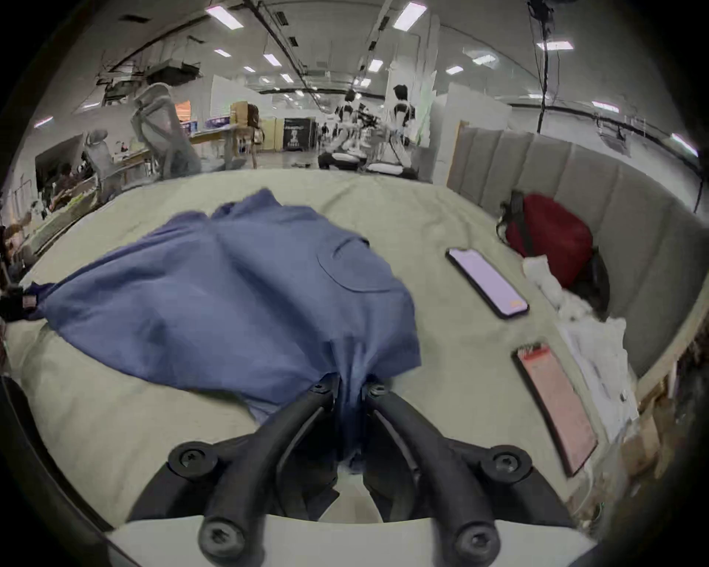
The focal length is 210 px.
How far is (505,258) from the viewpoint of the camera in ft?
1.190

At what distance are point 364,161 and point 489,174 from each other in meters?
3.275

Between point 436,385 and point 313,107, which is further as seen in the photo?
point 313,107

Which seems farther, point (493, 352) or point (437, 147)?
point (437, 147)

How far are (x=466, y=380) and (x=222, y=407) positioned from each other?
7.93 inches

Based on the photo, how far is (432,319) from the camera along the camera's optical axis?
21.4 cm

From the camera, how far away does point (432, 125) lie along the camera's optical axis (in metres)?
2.463

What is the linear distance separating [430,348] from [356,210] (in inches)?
13.69

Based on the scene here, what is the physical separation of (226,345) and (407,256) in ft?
0.874

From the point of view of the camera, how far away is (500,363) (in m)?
0.171

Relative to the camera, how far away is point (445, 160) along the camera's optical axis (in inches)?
93.19

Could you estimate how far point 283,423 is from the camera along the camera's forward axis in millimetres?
64

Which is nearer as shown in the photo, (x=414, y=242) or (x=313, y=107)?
(x=414, y=242)

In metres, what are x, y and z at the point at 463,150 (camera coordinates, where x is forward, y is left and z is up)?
(0.732, -0.483, 0.593)

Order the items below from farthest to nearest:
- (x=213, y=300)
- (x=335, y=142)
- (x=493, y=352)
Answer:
(x=335, y=142)
(x=493, y=352)
(x=213, y=300)

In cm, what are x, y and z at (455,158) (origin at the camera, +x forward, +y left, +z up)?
(80.4, -47.3, 58.7)

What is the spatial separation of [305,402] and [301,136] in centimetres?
776.2

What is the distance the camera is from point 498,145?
52.4cm

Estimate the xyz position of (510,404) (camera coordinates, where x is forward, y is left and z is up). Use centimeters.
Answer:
(13.4, -14.0, -10.9)

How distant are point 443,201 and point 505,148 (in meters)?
0.315

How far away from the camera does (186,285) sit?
0.164 metres

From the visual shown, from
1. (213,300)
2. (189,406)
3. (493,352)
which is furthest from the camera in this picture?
(493,352)

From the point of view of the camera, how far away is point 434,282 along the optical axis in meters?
0.268
